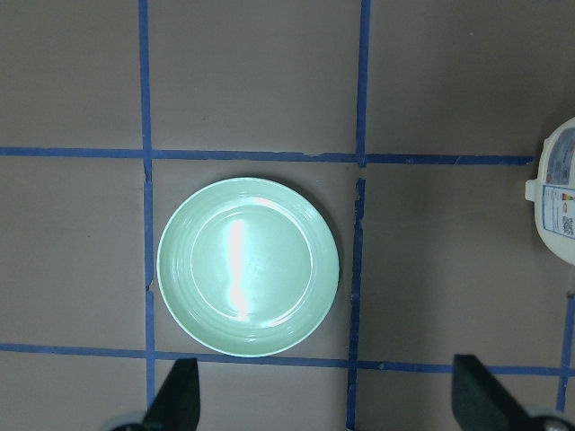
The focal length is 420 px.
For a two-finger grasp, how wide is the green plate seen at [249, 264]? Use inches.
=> The green plate seen at [249, 264] measures 8.1 in across.
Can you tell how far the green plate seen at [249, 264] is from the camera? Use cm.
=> The camera sees the green plate seen at [249, 264] at a depth of 47.9 cm.
